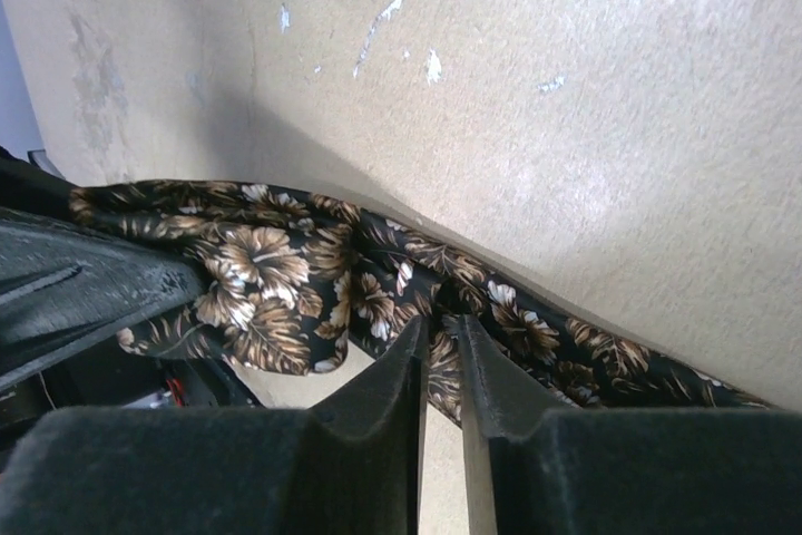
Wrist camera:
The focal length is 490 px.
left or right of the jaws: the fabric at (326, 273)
left
